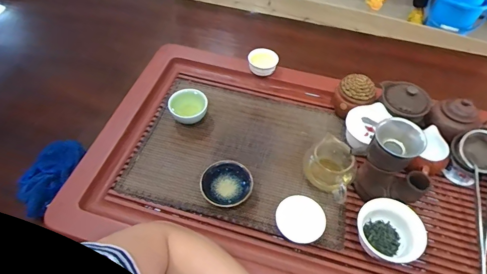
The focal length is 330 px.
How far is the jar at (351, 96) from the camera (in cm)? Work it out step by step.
Edge pixels: (332, 104), (373, 81)
True size: about 9.0 cm
Size in pixels = sqrt((373 - 332)^2 + (104 - 81)^2) = 47 px
Distance = focal length * true size / size in pixels = 330 * 9.0 / 47 = 63.2 cm
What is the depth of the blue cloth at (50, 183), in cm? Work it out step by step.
Edge pixels: (77, 141), (27, 216)
True size: about 16.0 cm
Size in pixels = sqrt((77 - 27)^2 + (216 - 141)^2) = 90 px
Distance = focal length * true size / size in pixels = 330 * 16.0 / 90 = 58.7 cm
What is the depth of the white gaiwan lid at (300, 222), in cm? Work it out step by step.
Edge pixels: (275, 219), (326, 219)
True size: about 8.1 cm
Size in pixels = 326 - 275 = 51 px
Distance = focal length * true size / size in pixels = 330 * 8.1 / 51 = 52.4 cm
